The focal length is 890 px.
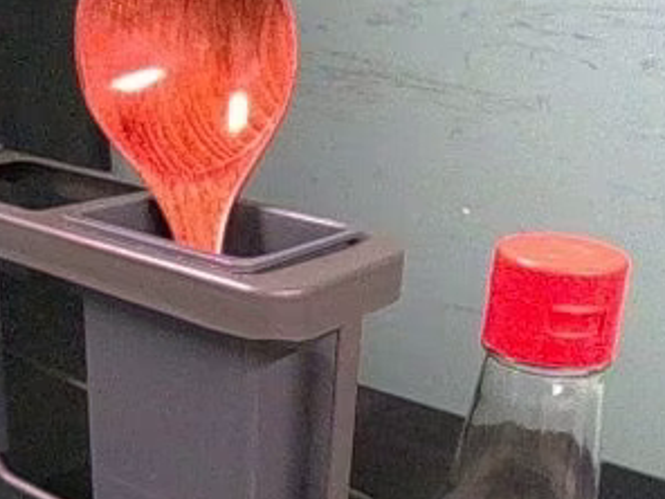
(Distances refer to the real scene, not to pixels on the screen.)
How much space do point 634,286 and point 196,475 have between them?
58.0 cm

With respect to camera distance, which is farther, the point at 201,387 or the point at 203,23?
the point at 203,23

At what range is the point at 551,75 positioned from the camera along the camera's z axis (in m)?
0.732

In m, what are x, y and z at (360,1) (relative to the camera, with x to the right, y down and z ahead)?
(0.024, -0.216, 0.805)

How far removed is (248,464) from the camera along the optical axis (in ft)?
0.706

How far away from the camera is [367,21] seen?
0.805 meters

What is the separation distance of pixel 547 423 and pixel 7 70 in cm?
85.7

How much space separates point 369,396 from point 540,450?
315 millimetres

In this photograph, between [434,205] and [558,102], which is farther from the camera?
[434,205]

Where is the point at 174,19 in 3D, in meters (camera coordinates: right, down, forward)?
(-0.044, -0.063, 0.249)

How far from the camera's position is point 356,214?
2.795 feet

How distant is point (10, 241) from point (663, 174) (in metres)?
0.584

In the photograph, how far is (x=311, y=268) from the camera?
20.4cm

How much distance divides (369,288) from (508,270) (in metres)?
0.037

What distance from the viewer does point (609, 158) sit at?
722mm

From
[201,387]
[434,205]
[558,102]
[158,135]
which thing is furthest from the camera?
[434,205]

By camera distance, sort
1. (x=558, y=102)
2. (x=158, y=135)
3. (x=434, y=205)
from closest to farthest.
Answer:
(x=158, y=135)
(x=558, y=102)
(x=434, y=205)

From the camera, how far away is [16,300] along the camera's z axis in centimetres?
63.1

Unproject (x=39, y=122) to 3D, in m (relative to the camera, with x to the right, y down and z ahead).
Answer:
(-0.313, -0.134, 0.950)

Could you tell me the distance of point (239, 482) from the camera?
0.218 metres

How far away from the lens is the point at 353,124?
83.4 centimetres

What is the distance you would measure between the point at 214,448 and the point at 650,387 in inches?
23.70
